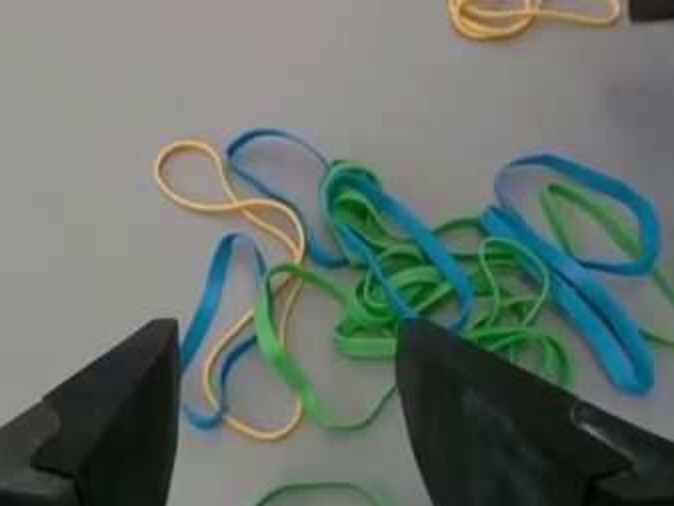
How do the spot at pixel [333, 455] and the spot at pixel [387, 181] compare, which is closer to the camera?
spot at pixel [333, 455]
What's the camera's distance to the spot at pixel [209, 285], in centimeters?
25
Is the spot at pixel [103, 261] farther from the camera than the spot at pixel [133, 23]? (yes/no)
no
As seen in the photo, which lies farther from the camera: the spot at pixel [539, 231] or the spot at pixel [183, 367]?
spot at pixel [539, 231]
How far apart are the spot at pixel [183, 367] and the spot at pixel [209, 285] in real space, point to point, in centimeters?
3
